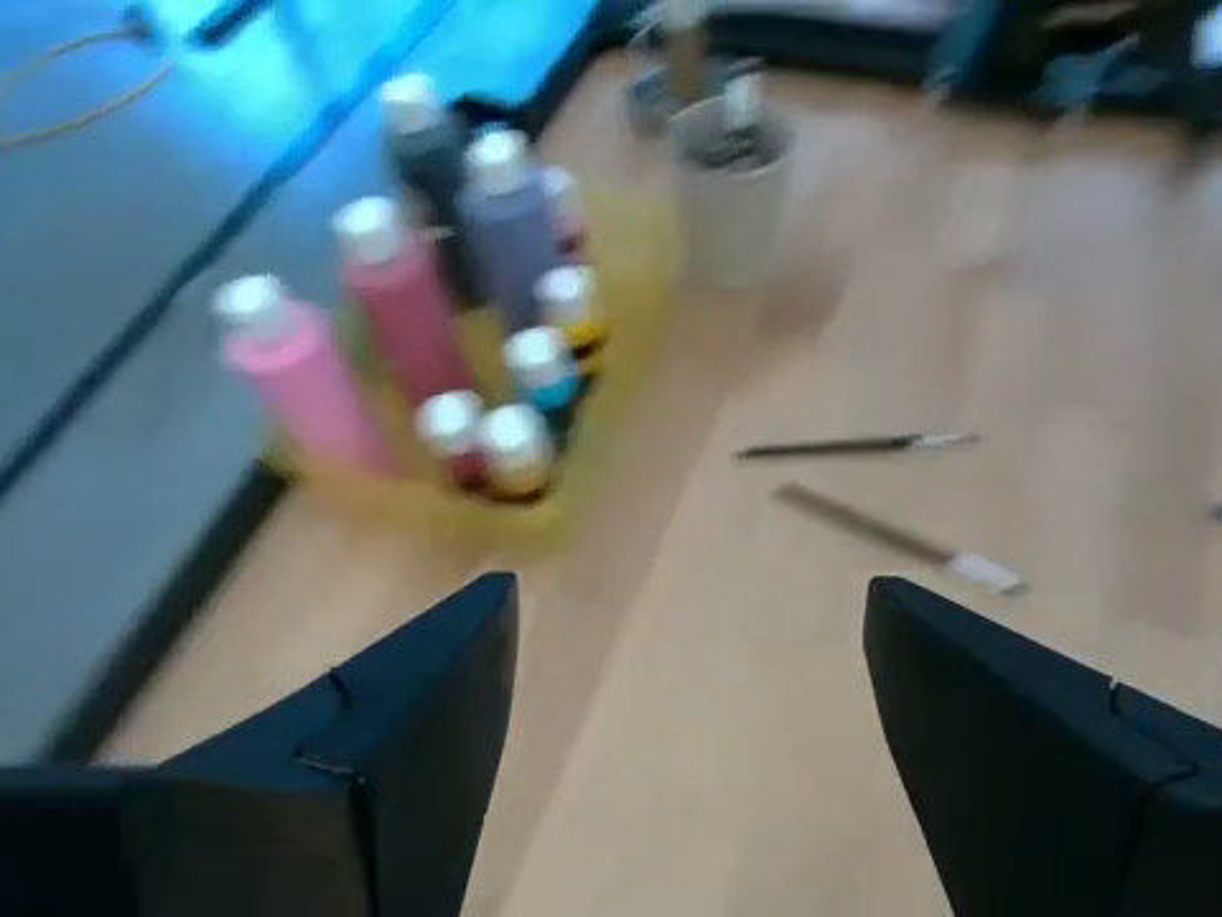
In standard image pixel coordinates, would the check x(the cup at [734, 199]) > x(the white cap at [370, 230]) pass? Yes
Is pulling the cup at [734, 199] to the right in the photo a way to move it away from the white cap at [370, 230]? Yes
